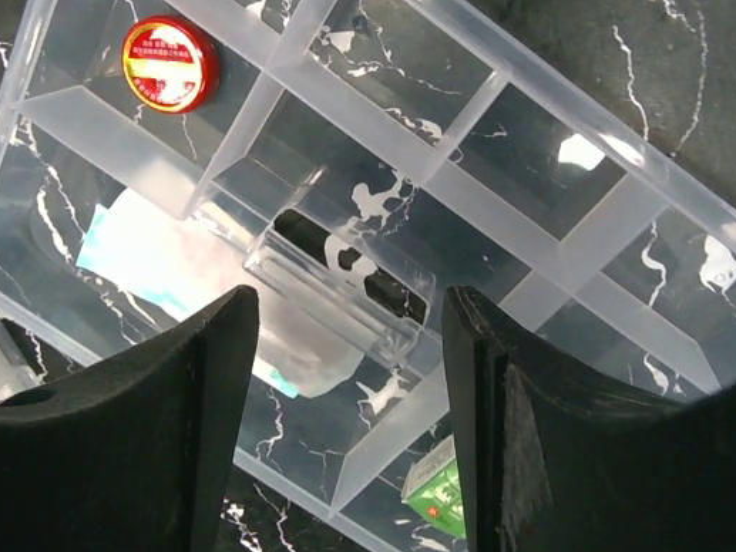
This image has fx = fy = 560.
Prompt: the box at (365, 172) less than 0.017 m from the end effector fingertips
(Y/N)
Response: N

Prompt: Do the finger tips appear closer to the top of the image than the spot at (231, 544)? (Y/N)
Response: Y

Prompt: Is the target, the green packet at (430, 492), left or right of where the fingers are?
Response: Right

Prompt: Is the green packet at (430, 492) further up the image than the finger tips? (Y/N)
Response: N

